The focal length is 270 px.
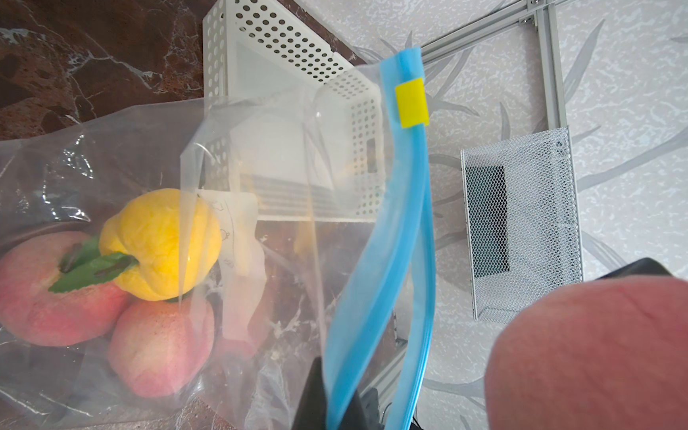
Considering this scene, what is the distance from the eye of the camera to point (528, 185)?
0.58m

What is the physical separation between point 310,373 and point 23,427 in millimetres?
274

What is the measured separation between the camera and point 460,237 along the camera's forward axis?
70.0 centimetres

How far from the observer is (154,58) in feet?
0.94

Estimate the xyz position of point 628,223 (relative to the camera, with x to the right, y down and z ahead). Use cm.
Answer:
(54.5, 1.5, 54.0)

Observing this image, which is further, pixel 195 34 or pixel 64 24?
pixel 195 34

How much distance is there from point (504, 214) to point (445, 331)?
1.067ft

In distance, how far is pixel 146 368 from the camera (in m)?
0.20

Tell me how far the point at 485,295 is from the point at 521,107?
1.327 feet

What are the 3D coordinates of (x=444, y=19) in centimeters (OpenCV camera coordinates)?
(23.3, -42.5, 63.8)

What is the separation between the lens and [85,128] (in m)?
0.23

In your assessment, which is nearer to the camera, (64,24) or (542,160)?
(64,24)

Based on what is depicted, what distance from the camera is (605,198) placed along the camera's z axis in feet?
1.82

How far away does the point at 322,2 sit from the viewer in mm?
547

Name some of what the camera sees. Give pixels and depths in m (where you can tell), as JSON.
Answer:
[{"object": "yellow slider", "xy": [412, 103]}, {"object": "wrinkled yellow fruit", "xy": [162, 242], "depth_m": 0.191}]

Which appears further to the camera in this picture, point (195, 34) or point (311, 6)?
point (311, 6)

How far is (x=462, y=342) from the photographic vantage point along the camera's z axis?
2.287 feet

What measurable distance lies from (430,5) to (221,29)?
0.49 metres
